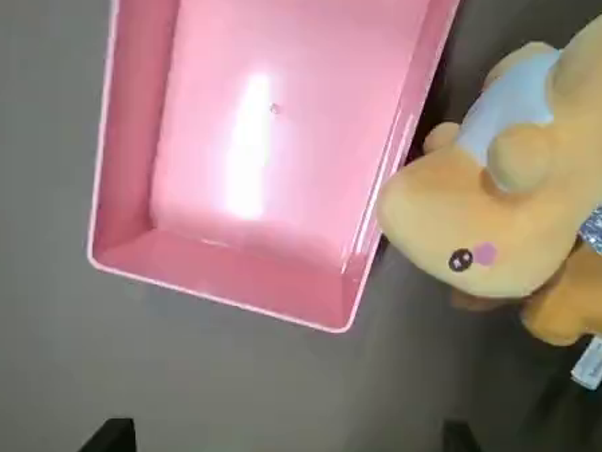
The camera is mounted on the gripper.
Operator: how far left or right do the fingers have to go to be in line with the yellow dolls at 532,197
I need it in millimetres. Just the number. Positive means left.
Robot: -146
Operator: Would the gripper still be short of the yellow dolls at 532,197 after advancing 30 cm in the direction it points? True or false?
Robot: False.
